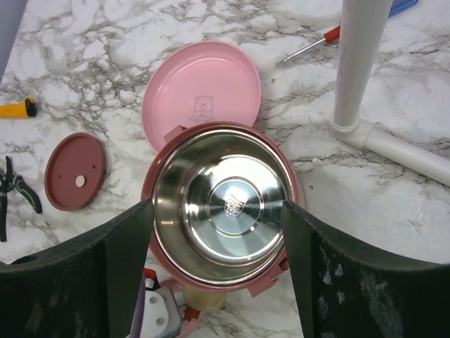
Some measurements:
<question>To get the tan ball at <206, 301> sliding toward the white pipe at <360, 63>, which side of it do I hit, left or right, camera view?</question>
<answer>Left</answer>
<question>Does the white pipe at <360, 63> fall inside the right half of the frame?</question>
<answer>Yes</answer>
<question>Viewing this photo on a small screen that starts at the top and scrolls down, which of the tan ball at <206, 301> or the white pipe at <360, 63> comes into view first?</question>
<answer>The white pipe</answer>
